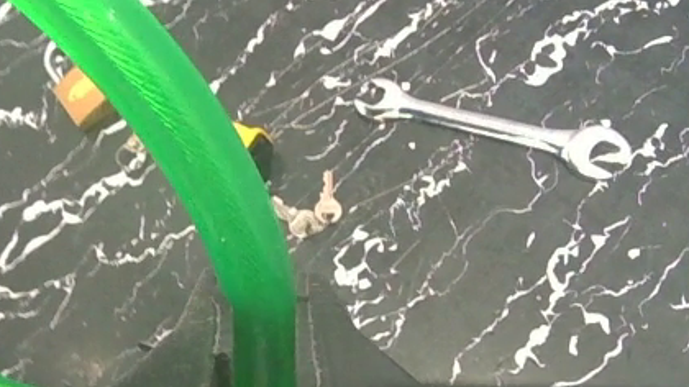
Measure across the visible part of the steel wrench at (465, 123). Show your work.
Real span ≈ 18.3 cm
Edges: (358, 101), (630, 158)
Span in the image = √((630 − 358)² + (158 − 101)²) = 278 px
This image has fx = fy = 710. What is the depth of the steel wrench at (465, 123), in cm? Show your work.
Distance from the camera = focal length × real span / span in the image = 710 × 18.3 / 278 = 46.7 cm
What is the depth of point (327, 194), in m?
0.491
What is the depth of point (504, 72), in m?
0.498
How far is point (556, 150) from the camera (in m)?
0.462
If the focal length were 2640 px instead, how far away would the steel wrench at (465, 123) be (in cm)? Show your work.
Distance from the camera = focal length × real span / span in the image = 2640 × 18.3 / 278 = 173.8 cm
